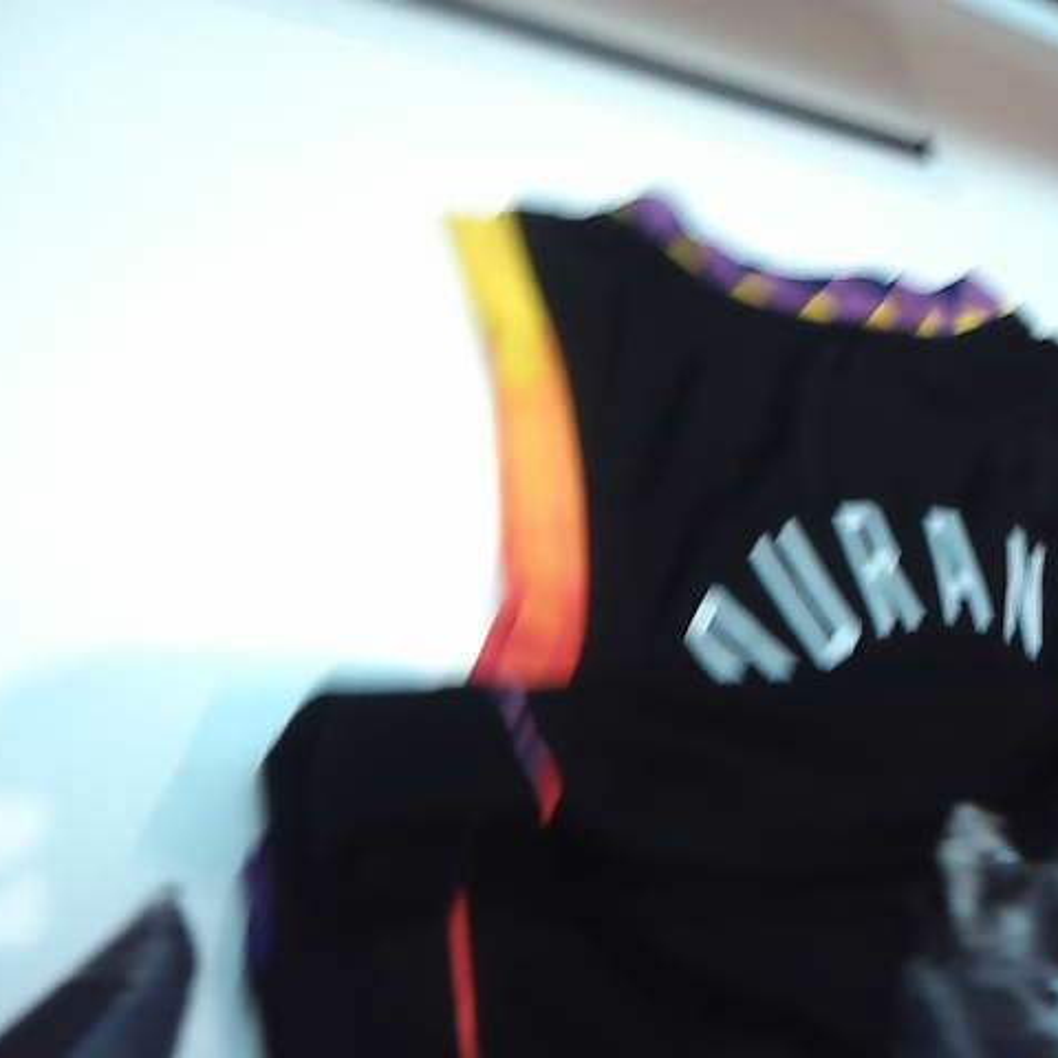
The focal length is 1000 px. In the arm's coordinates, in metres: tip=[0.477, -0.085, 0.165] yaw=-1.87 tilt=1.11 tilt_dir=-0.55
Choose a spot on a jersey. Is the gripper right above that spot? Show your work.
Jersey: at (796, 662)
Where the gripper would land: (276, 1027)
Gap right in the picture ≈ 0.126 m
Gap up in the picture ≈ 0.104 m
Picture right, in the arm's axes = (cos(yaw), sin(yaw)) = (cos(-1.87), sin(-1.87)) = (-0.295, -0.956)
Picture up, in the arm's axes = (-sin(yaw), cos(yaw)) = (0.956, -0.295)
Move = gap right × picture right + gap up × picture up = 0.126 × (-0.295, -0.956) + 0.104 × (0.956, -0.295) = (0.062, -0.151) m
Goal = tip + move = (0.477, -0.085) + (0.062, -0.151) = (0.539, -0.236) m
Distance to move = √(0.062² + (-0.151)²) = 0.163 m
Lined up (within 0.02 m)? 0.163 ≥ 0.02, so no
